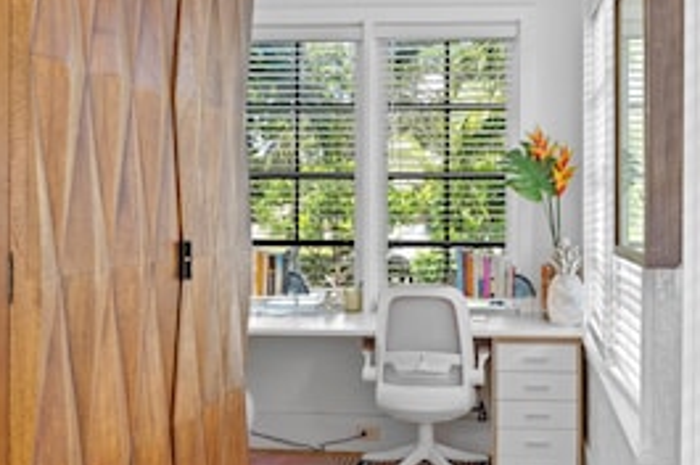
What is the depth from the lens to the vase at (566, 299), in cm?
478.1
